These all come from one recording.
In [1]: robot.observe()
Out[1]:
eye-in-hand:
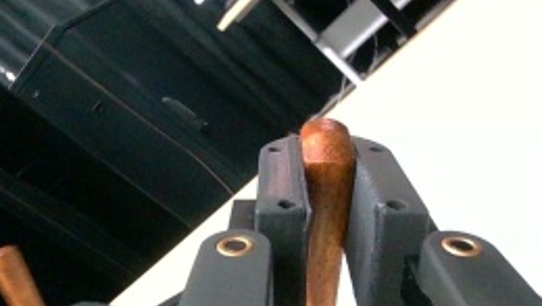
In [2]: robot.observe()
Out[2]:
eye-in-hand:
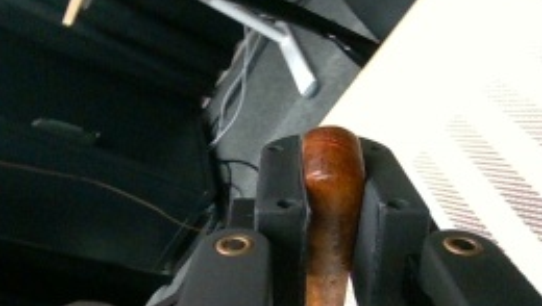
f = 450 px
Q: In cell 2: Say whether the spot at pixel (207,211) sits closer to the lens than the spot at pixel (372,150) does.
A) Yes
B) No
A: B) No
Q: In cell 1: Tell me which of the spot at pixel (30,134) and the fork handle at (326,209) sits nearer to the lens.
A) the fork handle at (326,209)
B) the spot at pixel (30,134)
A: A) the fork handle at (326,209)
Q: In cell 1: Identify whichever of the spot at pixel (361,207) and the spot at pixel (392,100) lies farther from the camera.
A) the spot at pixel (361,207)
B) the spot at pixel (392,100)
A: B) the spot at pixel (392,100)
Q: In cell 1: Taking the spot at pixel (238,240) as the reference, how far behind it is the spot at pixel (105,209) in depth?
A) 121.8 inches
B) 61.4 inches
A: B) 61.4 inches
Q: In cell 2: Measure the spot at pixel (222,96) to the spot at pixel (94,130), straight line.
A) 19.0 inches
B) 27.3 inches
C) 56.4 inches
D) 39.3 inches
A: B) 27.3 inches
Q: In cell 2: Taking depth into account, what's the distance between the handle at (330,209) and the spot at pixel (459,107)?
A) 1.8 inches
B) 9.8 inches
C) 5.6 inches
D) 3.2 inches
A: C) 5.6 inches
